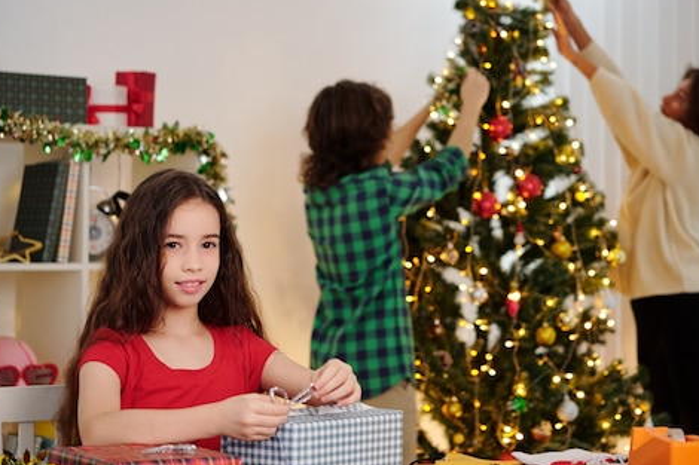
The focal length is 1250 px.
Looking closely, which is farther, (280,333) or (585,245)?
(280,333)

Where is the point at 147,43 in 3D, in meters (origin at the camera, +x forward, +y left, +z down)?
(4.52, 0.73, -0.68)

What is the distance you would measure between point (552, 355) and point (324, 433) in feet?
8.40

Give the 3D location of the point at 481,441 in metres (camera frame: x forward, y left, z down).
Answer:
(4.07, -0.43, 0.69)

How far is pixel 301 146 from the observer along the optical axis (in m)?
4.90

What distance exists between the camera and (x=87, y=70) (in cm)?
438

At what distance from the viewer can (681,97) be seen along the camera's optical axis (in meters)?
4.37

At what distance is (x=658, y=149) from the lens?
4.27 meters

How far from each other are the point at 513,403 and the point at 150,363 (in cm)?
212

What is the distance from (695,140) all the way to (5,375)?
2.39 m

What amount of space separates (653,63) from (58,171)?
2393mm

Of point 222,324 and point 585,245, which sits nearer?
point 222,324

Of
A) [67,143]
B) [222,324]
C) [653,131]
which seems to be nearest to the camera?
[222,324]

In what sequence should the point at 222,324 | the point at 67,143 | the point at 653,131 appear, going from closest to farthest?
the point at 222,324 → the point at 67,143 → the point at 653,131

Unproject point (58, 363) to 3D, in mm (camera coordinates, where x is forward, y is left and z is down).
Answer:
(3814, 880, 396)

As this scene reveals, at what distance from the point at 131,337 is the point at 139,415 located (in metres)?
0.27

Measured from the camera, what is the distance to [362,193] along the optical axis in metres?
3.73

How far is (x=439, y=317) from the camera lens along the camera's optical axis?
413 centimetres

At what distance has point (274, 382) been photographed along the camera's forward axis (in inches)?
87.2

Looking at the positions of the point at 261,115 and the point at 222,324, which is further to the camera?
the point at 261,115

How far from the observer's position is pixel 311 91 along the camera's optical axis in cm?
491

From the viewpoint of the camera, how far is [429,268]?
4139 millimetres

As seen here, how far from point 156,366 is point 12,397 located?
451 mm
